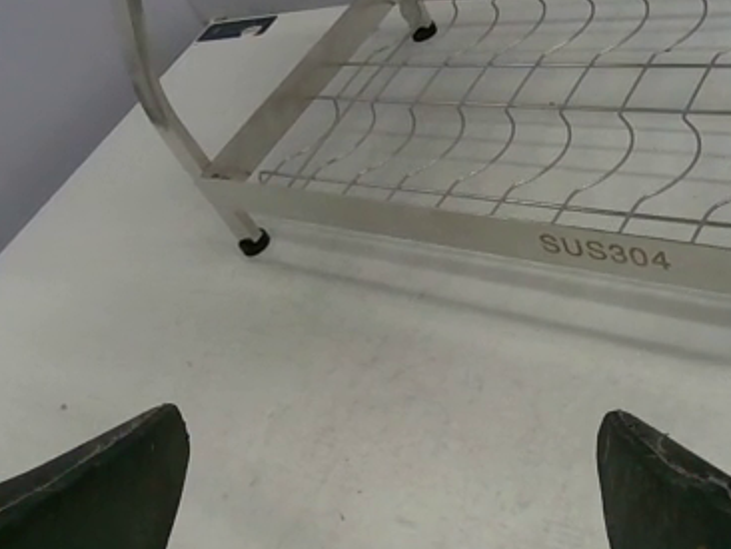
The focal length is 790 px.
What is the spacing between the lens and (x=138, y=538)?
0.12m

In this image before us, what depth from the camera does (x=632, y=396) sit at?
37.2cm

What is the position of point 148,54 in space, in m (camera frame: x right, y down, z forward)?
(-0.133, -0.134, 0.505)

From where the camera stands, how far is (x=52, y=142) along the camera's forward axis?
86.6 centimetres

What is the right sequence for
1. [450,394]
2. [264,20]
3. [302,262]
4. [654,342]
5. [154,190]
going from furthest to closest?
[264,20] > [154,190] > [302,262] > [450,394] > [654,342]

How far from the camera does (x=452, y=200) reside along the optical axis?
0.53 m

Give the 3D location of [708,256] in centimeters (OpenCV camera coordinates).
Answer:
(14.6, -0.8, 32.4)

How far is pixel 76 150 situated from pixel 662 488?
2.866 ft

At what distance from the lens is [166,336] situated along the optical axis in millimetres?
574

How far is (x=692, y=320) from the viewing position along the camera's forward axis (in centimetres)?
38.6

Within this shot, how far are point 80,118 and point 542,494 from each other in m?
0.71

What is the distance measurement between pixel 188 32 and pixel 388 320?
2.081 ft

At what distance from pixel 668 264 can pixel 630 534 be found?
0.24 metres

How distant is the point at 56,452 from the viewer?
0.54 metres

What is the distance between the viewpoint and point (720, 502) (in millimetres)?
92

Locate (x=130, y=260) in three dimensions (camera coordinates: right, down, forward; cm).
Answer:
(-19.4, -1.0, 67.0)

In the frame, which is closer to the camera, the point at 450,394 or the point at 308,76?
the point at 450,394

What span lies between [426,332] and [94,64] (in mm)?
605

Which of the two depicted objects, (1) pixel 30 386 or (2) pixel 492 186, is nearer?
(2) pixel 492 186

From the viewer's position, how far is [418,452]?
0.41 meters

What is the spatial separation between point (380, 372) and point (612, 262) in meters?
0.16

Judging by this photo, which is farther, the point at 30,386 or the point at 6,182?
the point at 6,182

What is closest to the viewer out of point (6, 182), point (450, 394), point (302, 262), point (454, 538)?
point (454, 538)
